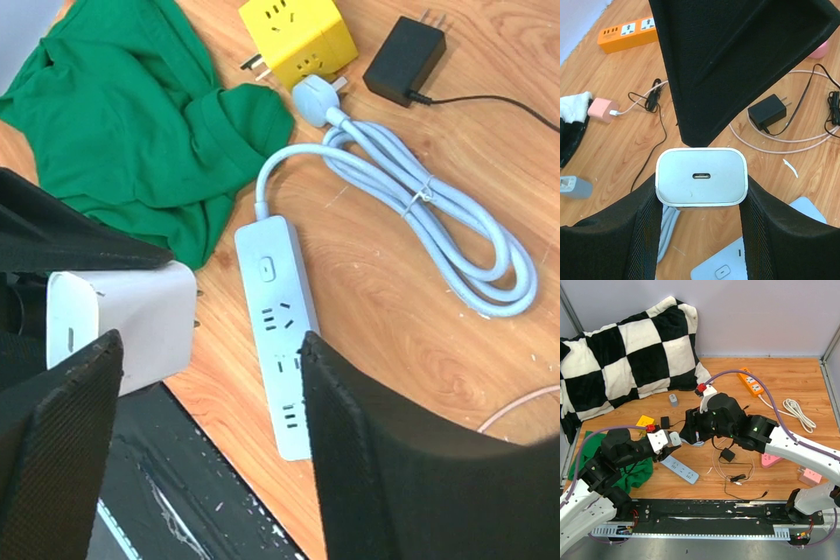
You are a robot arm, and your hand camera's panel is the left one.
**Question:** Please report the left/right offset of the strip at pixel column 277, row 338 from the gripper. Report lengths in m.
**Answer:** right by 0.040

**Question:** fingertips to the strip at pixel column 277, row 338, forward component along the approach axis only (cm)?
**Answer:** 11.9

